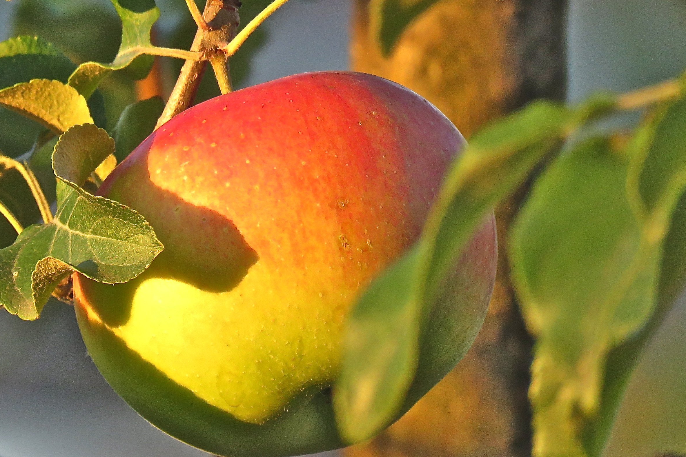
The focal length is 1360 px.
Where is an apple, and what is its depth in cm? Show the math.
Position in the image: (274, 259)
Edge pixels: (143, 415), (416, 95)
Apparent size = sqrt((416 - 143)^2 + (415 - 95)^2) = 421 px
Physical size ≈ 7.9 cm
Depth = focal length * physical size / apparent size = 1360 * 7.9 / 421 = 25.5 cm
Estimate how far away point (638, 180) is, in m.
0.161
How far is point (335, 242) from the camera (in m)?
0.247
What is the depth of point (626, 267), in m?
0.159
